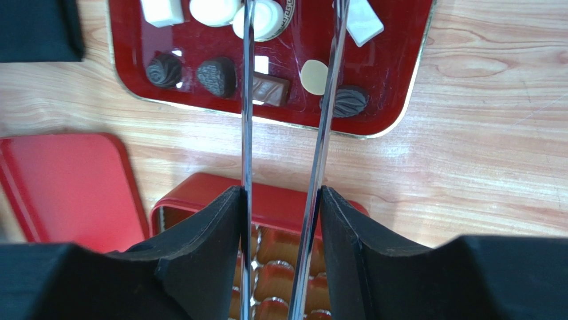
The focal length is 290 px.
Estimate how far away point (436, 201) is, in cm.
23.7
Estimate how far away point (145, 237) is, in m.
0.32
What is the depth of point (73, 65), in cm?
27.4
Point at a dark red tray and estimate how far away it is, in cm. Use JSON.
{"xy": [393, 80], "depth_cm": 21.1}
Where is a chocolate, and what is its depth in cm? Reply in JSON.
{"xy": [218, 76], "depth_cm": 22.5}
